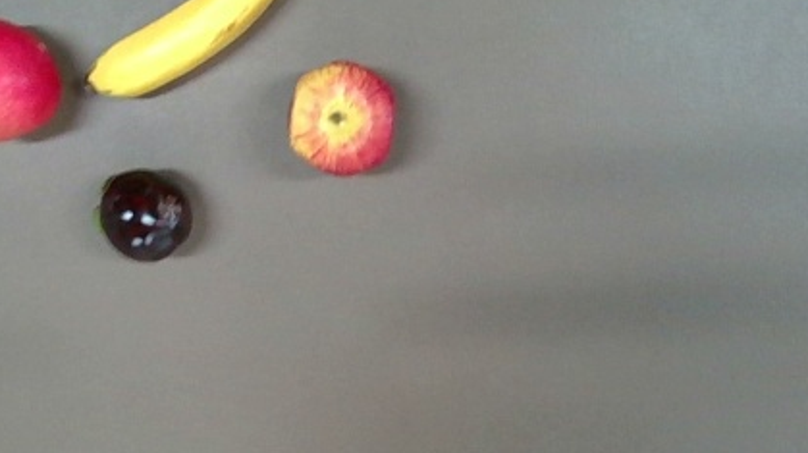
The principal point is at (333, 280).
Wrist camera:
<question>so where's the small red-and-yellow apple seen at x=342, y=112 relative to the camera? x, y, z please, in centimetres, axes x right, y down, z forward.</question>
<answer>(0.5, -10.0, 44.5)</answer>
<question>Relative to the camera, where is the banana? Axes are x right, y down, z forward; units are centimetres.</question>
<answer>(-9.3, -14.9, 46.3)</answer>
